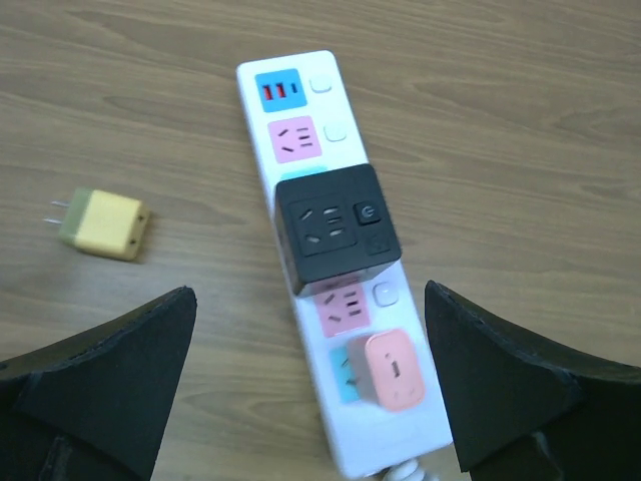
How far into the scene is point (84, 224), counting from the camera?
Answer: 25.8 cm.
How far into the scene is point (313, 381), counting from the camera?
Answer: 25.9 cm.
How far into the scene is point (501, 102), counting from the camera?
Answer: 35.7 cm.
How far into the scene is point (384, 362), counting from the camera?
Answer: 21.3 cm.
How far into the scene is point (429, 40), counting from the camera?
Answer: 36.5 cm.
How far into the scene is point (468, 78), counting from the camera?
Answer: 35.9 cm.
